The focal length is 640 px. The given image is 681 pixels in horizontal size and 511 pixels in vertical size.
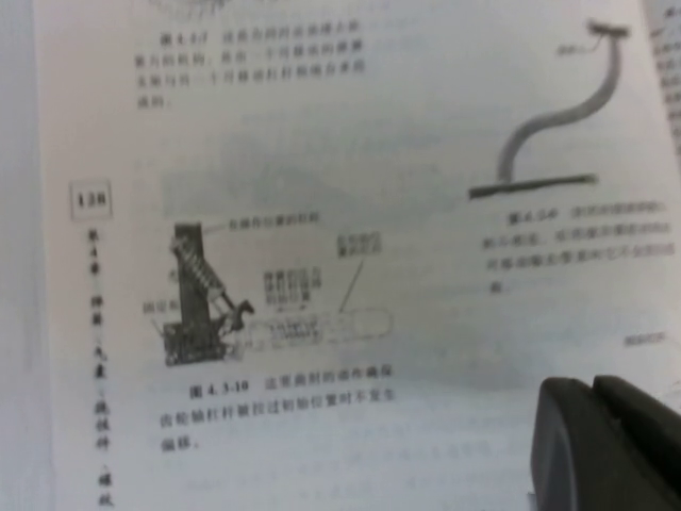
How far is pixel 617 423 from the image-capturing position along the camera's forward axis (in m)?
0.093

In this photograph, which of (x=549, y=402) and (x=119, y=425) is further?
(x=119, y=425)

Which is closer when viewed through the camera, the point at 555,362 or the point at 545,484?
the point at 545,484

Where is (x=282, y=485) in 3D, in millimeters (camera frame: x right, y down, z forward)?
(-12, 50, 146)

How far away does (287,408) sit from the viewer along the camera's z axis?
14.8 centimetres

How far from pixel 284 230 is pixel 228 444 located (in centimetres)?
5.2

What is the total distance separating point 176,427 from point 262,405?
20mm

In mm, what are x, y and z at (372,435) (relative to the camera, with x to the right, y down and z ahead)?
(8, 39, 148)

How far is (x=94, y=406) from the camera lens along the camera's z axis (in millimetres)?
147

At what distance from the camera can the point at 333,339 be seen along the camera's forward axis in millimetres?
152

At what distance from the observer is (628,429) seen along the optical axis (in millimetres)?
92

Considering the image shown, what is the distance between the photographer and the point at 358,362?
0.151 meters

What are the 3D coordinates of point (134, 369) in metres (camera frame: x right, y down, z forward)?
(-0.047, 0.024, 0.149)

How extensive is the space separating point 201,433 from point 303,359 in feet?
0.093

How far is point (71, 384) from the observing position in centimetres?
14.8

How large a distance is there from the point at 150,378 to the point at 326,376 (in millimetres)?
40

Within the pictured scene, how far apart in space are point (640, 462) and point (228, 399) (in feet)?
0.300

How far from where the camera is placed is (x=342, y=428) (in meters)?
0.149

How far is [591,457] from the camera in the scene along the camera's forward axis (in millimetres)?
83

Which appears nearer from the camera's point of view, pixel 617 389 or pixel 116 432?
pixel 617 389

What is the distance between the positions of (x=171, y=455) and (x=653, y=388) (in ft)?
0.358
